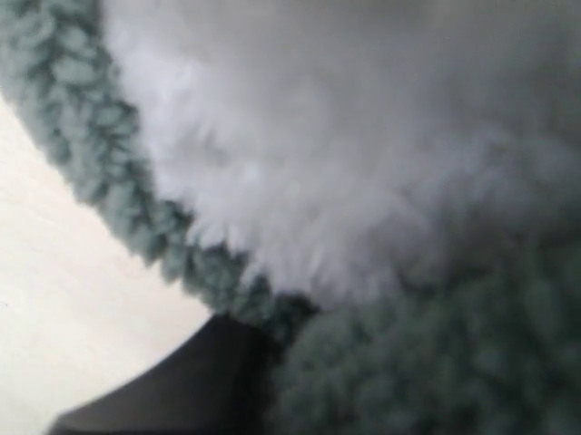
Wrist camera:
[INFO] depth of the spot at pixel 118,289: 15.5 centimetres
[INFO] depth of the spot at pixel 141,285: 15.3 centimetres
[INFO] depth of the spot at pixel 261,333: 8.8 centimetres
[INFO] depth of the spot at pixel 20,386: 15.4 centimetres
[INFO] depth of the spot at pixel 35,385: 15.3 centimetres
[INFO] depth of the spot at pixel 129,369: 14.7 centimetres
